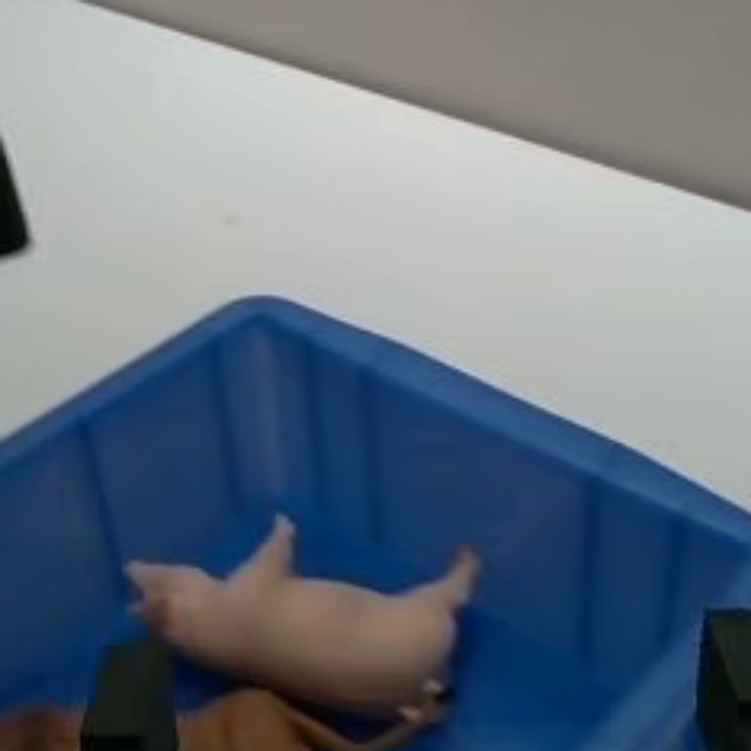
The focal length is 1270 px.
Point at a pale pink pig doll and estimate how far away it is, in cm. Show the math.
Position in the image: (316, 640)
Opposite edges: (130, 578), (452, 638)
Span in pixels = √((452 − 130)² + (638 − 578)²) = 328 px
Real span ≈ 8.9 cm
Distance = focal length × real span / span in pixels = 1270 × 8.9 / 328 = 34.5 cm
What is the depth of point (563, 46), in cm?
58.5
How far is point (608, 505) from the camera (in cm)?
30.9
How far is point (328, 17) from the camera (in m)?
0.677
